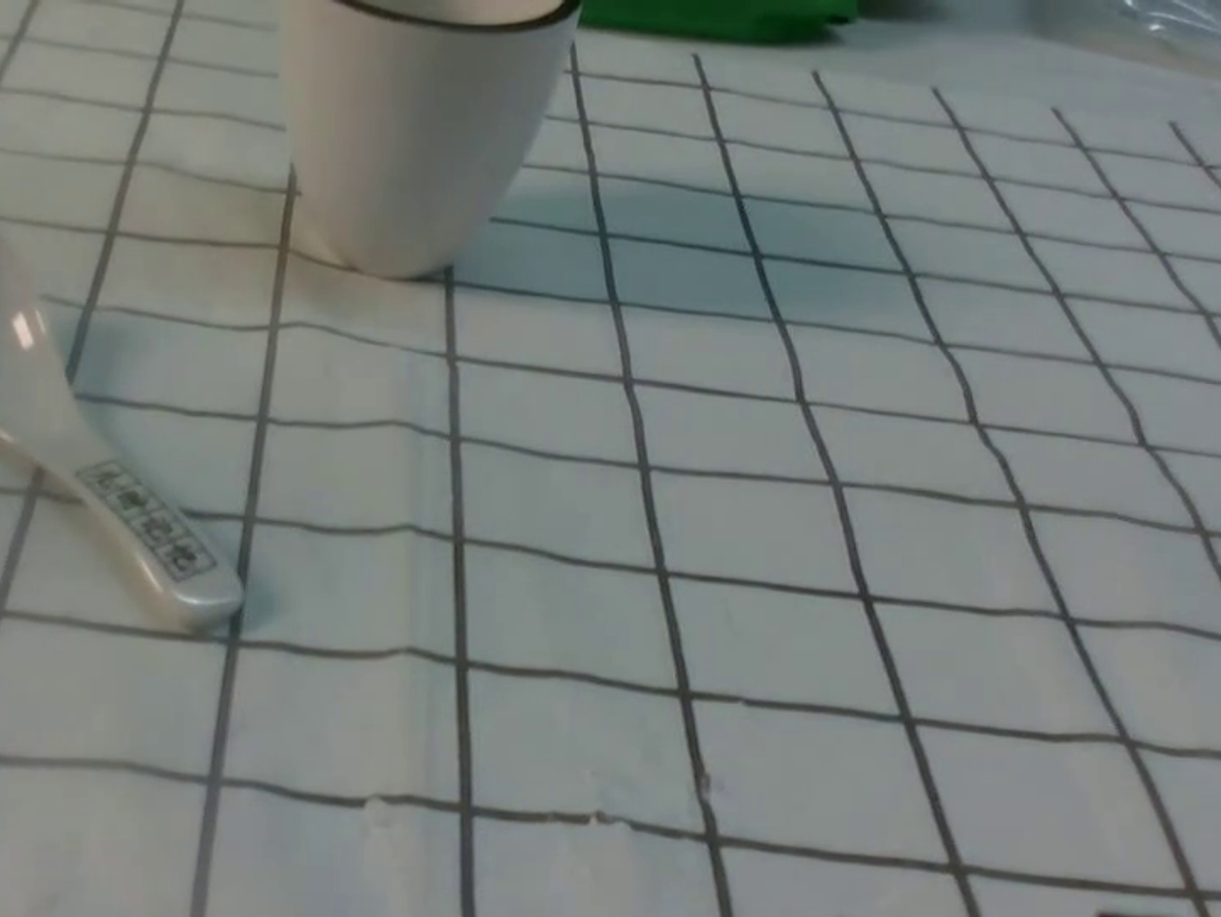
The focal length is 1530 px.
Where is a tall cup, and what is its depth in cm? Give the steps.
Location: (421, 78)
Opposite edges: (291, 138), (533, 138)
Size in pixels = 533 - 291 = 242 px
Real size ≈ 6.3 cm
Depth = focal length × real size / size in pixels = 1530 × 6.3 / 242 = 39.8 cm
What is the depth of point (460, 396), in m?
0.383
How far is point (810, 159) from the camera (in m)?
0.516
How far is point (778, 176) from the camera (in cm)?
50.3
